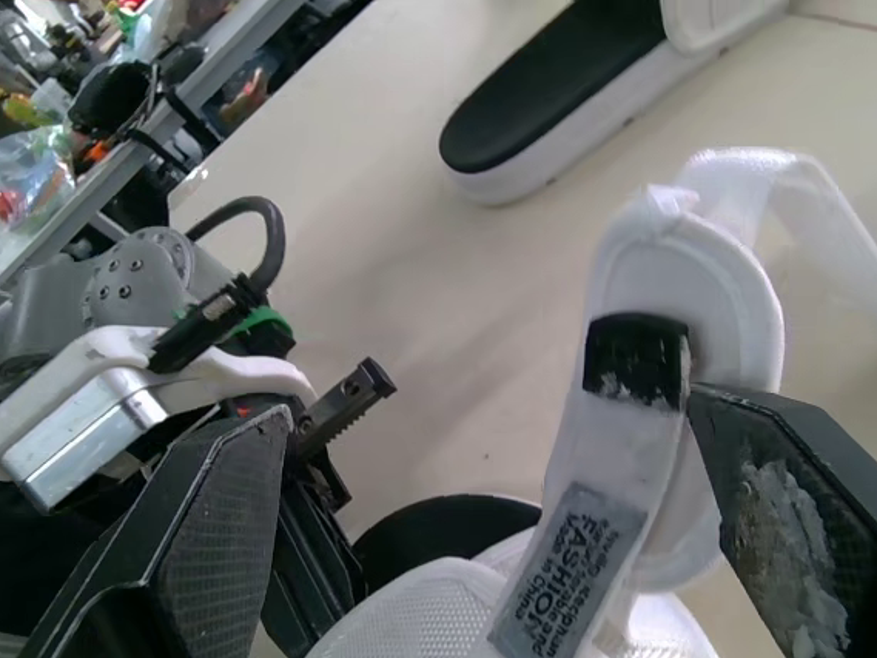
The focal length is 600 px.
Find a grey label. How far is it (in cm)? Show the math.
Position in the image: (592, 530)
Edges: (526, 566), (599, 604)
Size in the image = sqrt((599 - 526)^2 + (604 - 566)^2) = 82 px
Physical size ≈ 1.6 cm
Distance from the camera = focal length * physical size / size in the image = 600 * 1.6 / 82 = 11.7 cm
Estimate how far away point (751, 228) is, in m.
0.107
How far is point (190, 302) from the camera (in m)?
0.212
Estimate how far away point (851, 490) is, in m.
0.063
